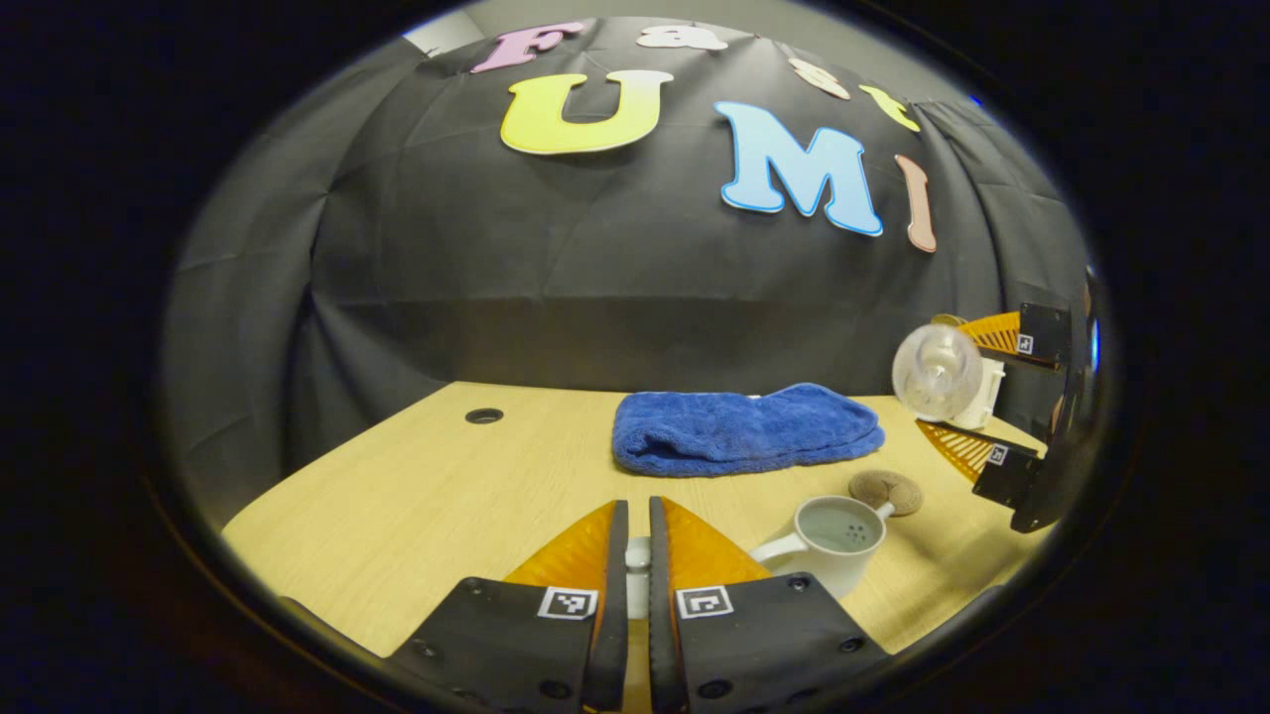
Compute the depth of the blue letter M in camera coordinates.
Its depth is about 0.444 m.
